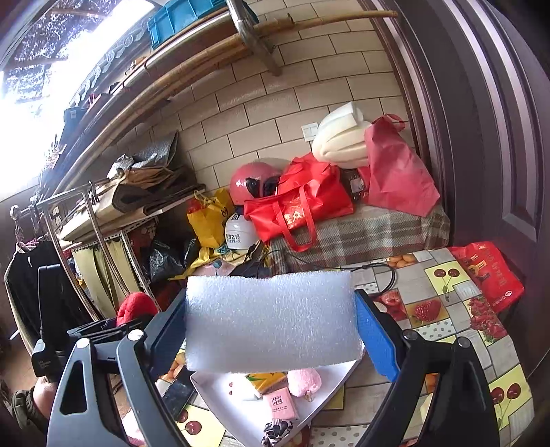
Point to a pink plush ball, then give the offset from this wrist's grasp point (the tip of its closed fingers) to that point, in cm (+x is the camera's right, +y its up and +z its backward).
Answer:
[304,382], offset (5.4, -23.0, -17.9)

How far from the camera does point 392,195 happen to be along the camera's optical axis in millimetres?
628

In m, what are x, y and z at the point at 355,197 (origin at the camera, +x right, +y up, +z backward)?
(0.347, 0.150, -0.846)

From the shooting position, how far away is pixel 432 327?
0.335 m

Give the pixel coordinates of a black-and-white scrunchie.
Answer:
(276, 430)

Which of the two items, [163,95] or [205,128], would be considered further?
[205,128]

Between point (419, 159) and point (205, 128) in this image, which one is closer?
point (419, 159)

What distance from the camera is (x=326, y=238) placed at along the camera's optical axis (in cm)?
77.4

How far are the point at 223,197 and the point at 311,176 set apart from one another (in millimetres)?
512

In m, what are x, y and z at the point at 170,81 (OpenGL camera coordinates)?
(-0.403, 0.595, -0.602)

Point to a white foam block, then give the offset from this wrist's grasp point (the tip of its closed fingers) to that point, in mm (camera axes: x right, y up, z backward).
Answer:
(272,323), offset (-2, -10, 28)

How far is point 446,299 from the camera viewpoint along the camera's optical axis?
1.242 feet

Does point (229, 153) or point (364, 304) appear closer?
point (364, 304)

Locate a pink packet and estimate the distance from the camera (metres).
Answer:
(279, 406), 0.279 metres

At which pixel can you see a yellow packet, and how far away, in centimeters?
(266, 380), 33.0 centimeters

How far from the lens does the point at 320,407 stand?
26.5 cm

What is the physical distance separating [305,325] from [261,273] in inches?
31.93

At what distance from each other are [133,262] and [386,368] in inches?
47.27

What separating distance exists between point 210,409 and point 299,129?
1.098 m

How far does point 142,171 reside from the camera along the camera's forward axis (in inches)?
31.74

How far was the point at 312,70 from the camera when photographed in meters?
0.805

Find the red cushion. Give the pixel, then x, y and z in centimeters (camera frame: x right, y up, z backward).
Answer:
(134, 306), at (-16.5, -8.8, -20.2)

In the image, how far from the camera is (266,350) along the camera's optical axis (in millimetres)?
96
